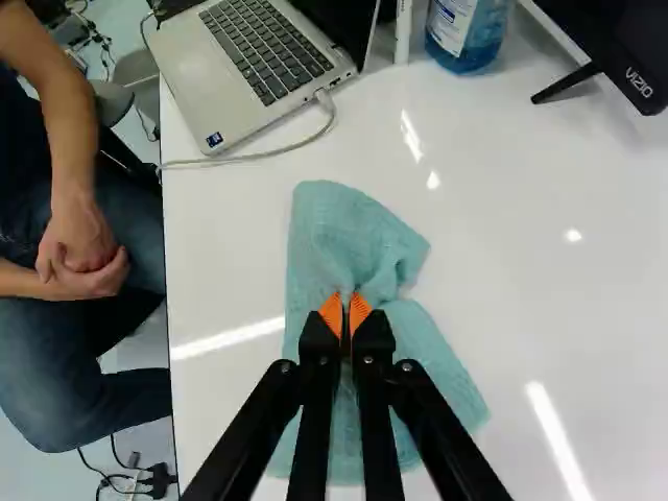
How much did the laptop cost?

I can't tell the laptop's price from the photo.

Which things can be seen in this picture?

Laptop, cable, cloth, bottle of blue liquid, Vizio screen, table, seated person, gripper

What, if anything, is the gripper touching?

The gripper's orange tips are pinching a teal cloth.

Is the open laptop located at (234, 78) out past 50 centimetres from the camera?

No

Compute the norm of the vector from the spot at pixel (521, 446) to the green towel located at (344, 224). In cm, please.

20.9 centimetres

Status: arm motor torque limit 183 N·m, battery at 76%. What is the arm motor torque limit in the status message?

The arm motor torque limit is 183 N·m.

